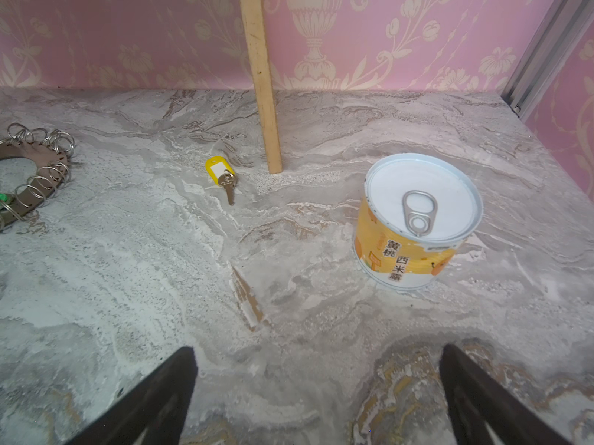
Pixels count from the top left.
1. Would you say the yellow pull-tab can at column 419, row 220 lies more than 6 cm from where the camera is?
Yes
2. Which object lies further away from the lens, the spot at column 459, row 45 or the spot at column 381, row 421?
The spot at column 459, row 45
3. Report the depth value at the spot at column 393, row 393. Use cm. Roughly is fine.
15 cm
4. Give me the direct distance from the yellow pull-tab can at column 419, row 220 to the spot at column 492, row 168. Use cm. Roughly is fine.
18 cm
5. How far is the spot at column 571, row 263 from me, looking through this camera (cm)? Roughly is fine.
19 cm
